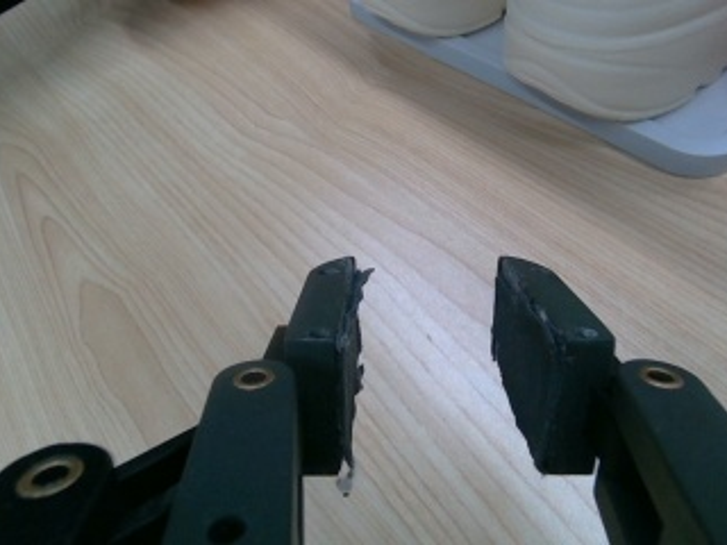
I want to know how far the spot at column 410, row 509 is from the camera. 157 millimeters
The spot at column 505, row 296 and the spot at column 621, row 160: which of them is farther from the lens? the spot at column 621, row 160
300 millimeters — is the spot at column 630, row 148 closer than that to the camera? yes
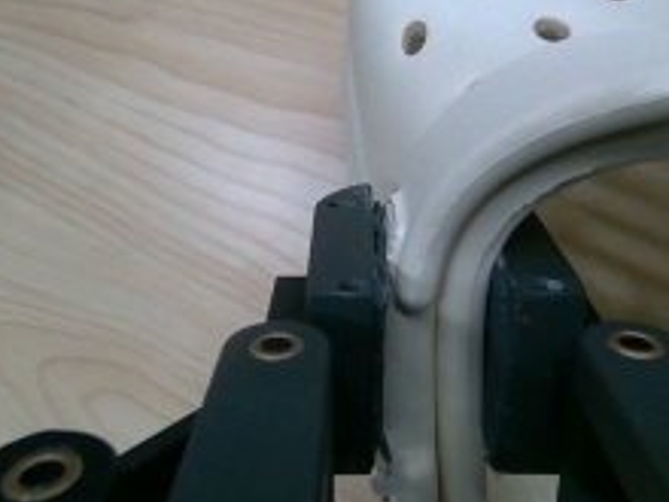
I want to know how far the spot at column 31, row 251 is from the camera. 236 millimeters
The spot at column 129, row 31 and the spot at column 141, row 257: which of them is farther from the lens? the spot at column 129, row 31
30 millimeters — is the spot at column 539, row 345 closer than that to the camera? no
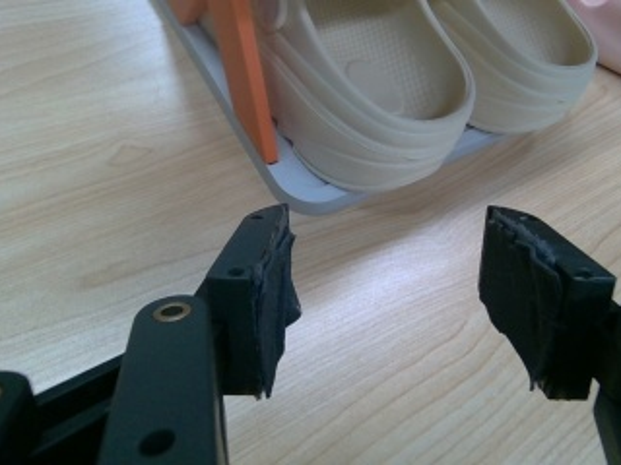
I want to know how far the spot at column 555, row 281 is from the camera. 71 millimeters
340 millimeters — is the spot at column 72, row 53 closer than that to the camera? yes
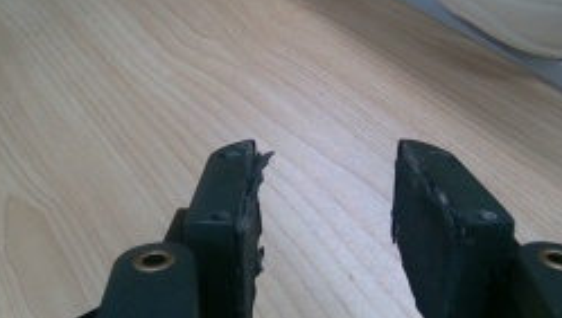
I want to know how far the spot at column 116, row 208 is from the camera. 222 millimeters
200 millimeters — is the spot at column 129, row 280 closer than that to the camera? yes
